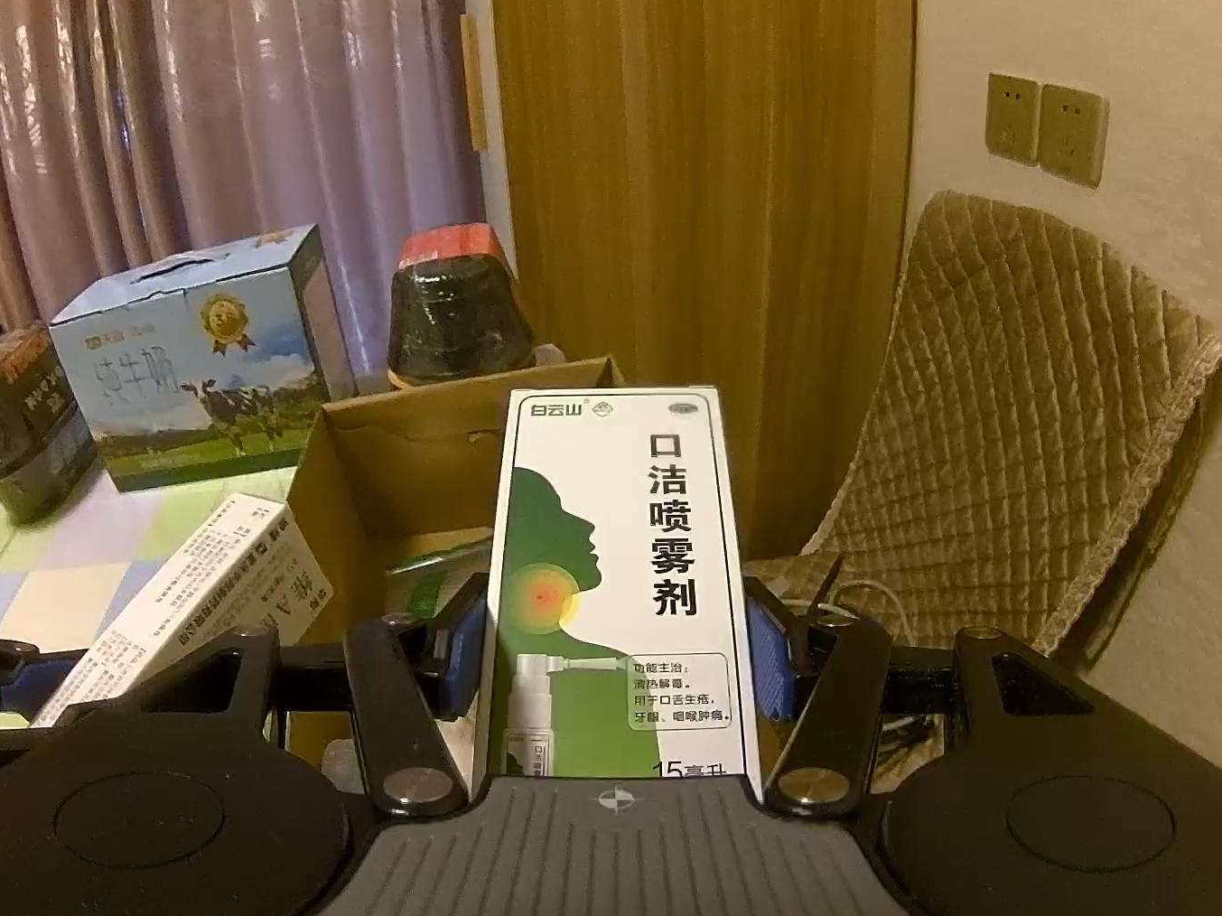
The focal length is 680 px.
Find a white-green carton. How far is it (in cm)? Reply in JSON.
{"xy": [614, 666], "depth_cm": 11.9}
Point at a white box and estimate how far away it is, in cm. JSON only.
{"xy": [247, 568], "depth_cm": 17.3}
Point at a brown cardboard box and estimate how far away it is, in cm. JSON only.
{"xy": [398, 474], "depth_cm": 48.6}
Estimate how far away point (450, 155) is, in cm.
138.4
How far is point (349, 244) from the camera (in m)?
1.453
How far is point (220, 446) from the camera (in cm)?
58.4
